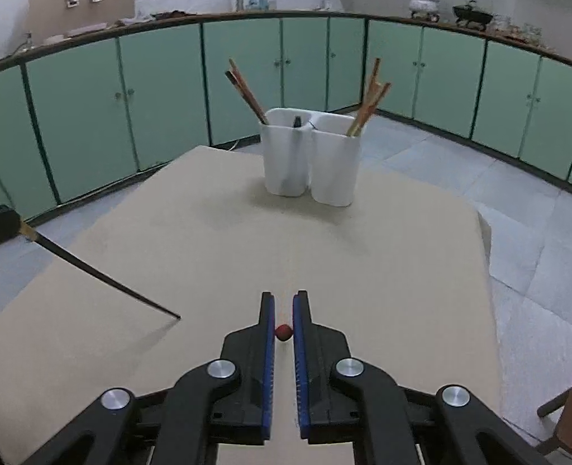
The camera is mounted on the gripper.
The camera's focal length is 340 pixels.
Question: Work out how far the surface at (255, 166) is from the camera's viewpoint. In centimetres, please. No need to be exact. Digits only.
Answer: 63

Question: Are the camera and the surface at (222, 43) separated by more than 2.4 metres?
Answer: No

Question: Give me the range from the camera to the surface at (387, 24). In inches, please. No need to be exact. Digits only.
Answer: 81

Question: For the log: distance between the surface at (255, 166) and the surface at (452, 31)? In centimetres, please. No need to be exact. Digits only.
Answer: 195

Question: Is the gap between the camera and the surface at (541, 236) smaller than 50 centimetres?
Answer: No

